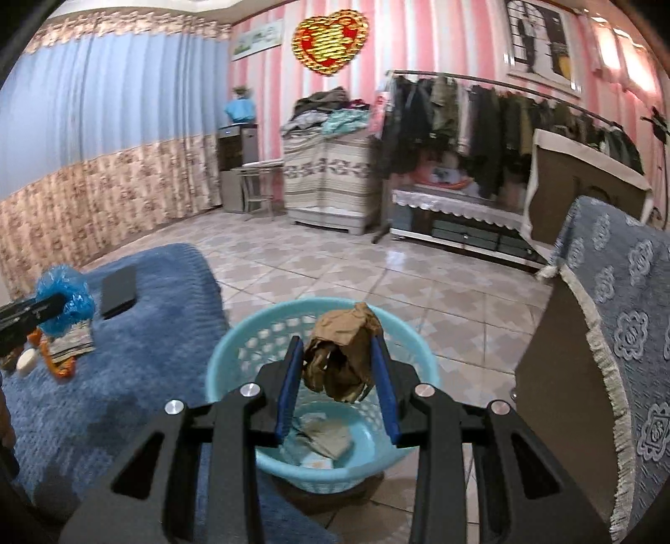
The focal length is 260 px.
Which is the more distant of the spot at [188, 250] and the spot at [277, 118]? the spot at [277, 118]
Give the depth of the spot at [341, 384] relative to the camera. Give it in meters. about 0.12 meters
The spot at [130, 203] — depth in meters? about 1.89 meters
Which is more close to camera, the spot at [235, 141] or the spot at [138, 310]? the spot at [138, 310]
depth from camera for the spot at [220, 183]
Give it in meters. about 2.72 meters
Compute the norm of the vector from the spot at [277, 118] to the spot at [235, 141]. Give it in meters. about 0.52 meters
